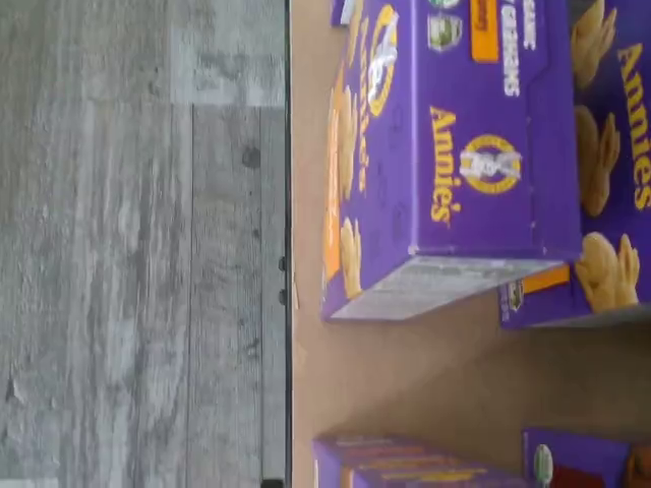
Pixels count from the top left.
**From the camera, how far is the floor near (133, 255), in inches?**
About 16.0 in.

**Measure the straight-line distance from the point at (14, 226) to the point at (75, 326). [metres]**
The distance is about 0.077 m.

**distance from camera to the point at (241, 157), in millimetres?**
The point at (241, 157) sits about 429 mm away.

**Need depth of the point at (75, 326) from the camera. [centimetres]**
Its depth is about 39.1 cm.

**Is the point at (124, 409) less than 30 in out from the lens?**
yes

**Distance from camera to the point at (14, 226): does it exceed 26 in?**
no

